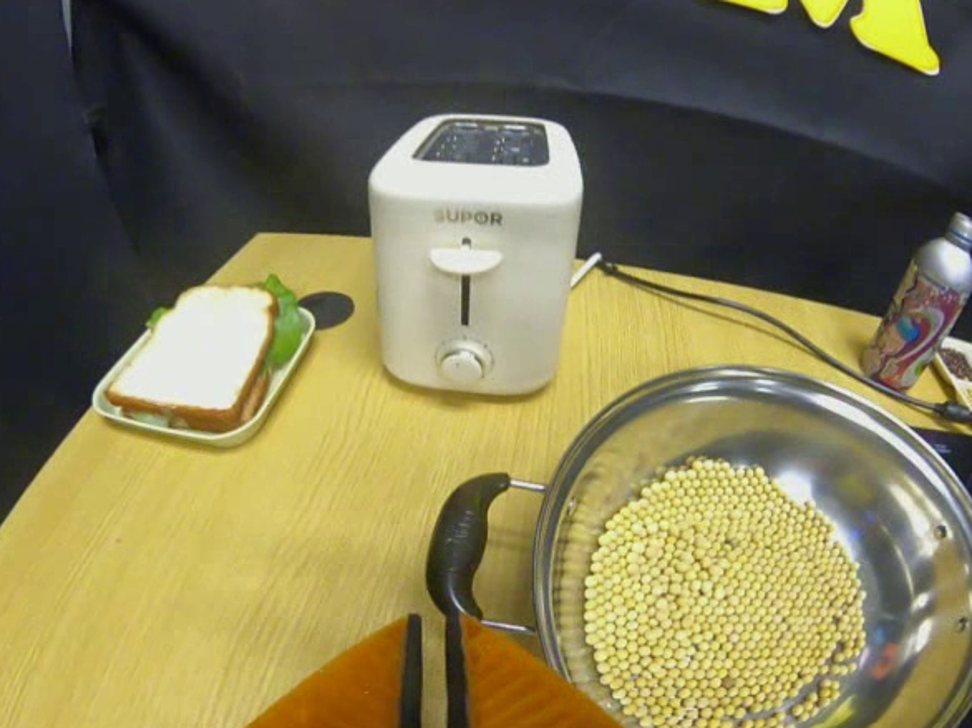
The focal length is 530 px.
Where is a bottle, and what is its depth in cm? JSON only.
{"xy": [898, 347], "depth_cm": 31.7}
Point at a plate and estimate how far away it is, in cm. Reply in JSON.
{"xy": [102, 405], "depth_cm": 28.6}
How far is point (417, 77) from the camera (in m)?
0.418
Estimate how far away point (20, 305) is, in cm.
44.1
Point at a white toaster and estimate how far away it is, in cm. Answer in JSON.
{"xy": [478, 186], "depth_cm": 23.3}
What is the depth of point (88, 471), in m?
0.269
